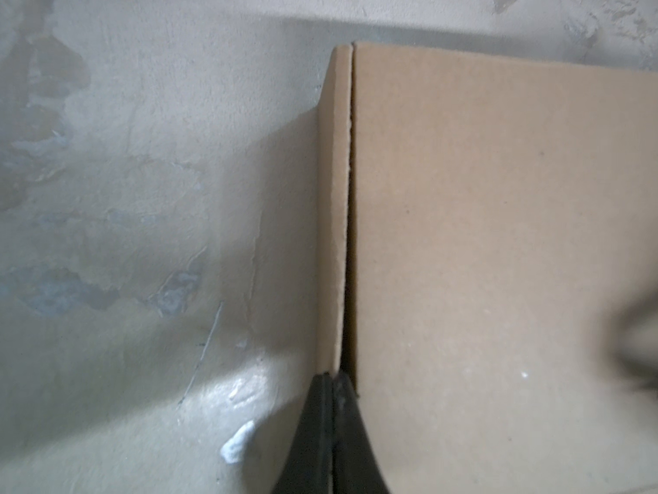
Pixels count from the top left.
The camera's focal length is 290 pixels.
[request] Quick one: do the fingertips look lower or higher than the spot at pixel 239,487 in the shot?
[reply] Higher
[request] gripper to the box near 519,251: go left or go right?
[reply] Right
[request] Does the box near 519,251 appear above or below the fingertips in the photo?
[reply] Above
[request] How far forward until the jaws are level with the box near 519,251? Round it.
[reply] 3 centimetres
